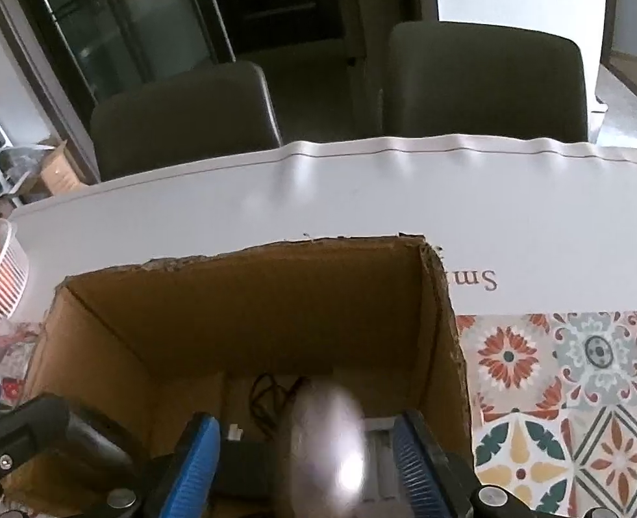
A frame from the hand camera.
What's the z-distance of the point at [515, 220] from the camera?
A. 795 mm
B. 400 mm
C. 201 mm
B

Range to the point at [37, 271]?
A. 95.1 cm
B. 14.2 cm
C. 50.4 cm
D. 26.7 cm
C

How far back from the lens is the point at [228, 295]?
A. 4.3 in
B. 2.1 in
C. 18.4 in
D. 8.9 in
D

